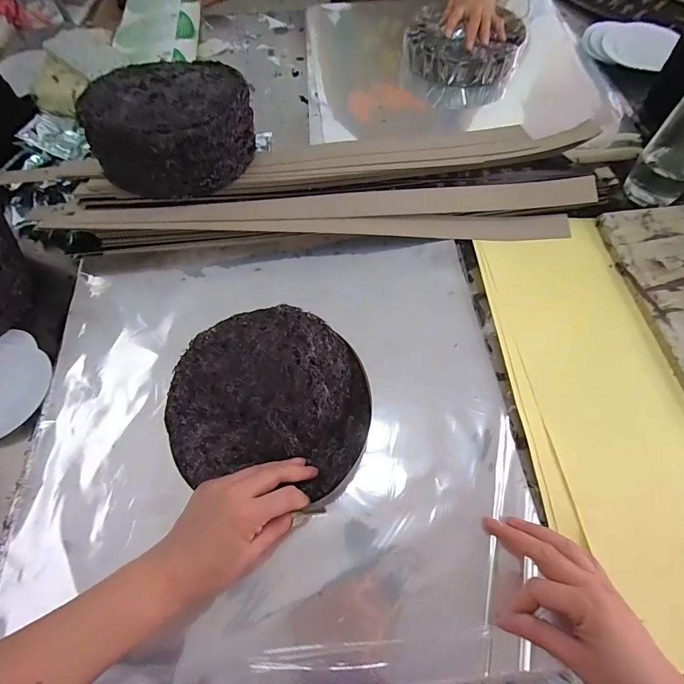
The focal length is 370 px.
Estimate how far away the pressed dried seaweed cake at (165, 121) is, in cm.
50.4
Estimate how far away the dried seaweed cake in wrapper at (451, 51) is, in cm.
66.3
